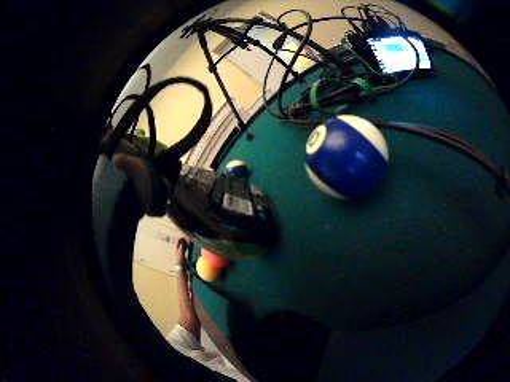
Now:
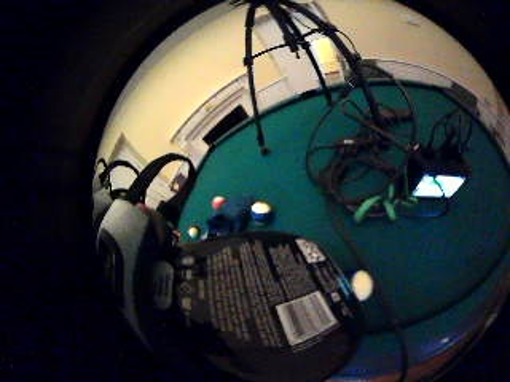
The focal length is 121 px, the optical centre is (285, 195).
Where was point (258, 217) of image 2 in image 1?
[235, 171]
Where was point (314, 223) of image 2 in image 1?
[286, 149]
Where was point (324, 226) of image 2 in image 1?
[295, 145]
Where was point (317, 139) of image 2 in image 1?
[289, 104]
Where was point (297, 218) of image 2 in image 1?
[271, 157]
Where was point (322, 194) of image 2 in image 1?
[292, 127]
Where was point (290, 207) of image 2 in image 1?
[266, 154]
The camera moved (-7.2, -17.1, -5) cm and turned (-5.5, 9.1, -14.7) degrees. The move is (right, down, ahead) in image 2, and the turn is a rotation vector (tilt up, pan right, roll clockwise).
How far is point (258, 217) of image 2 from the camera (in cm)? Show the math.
Same point in image 1: (235, 171)
Lens distortion: small
Corrected for the turn = (235, 171) rotated by (5.5, -9.1, 14.7) degrees = (219, 140)
Disparity in y = 140 − 217 = -77 px
Pixels from centre = 140 − 195 = -55 px
Depth = (focal length × move down − pixels from centre × move ahead) / disparity = (121 × (-17.1) − (-55) × (-5)) / (-77) = (-2069.1 − 275) / (-77) = -2344.1 / (-77) = 30.4 cm
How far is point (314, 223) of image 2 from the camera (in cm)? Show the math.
Same point in image 1: (286, 149)
Lens distortion: small
Corrected for the turn = (286, 149) rotated by (5.5, -9.1, 14.7) degrees = (280, 134)
Disparity in y = 134 − 223 = -89 px
Pixels from centre = 134 − 195 = -61 px
Depth = (focal length × move down − pixels from centre × move ahead) / disparity = (121 × (-17.1) − (-61) × (-5)) / (-89) = (-2069.1 − 305) / (-89) = -2374.1 / (-89) = 26.7 cm
